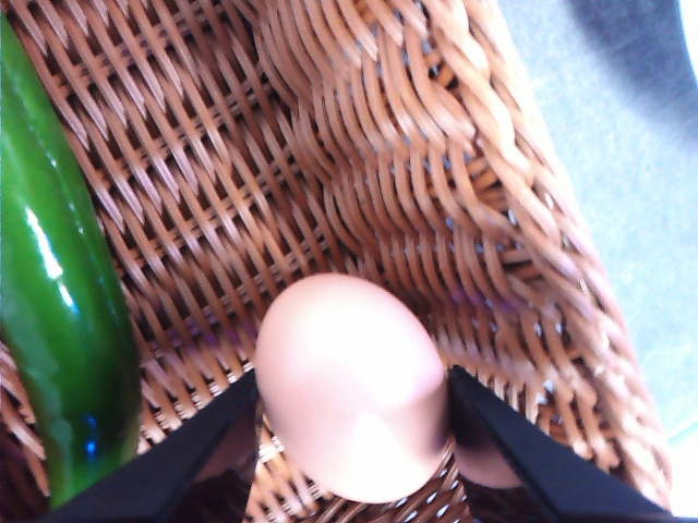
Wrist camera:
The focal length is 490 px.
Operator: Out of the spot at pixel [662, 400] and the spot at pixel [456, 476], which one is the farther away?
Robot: The spot at pixel [662, 400]
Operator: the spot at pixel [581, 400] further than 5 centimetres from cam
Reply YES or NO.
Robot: YES
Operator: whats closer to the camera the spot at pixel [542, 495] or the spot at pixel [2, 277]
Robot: The spot at pixel [542, 495]
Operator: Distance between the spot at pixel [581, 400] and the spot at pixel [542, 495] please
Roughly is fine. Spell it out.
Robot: Five centimetres
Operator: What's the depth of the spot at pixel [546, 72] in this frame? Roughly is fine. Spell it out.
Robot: Sixteen centimetres
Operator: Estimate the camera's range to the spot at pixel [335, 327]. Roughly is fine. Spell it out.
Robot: Ten centimetres
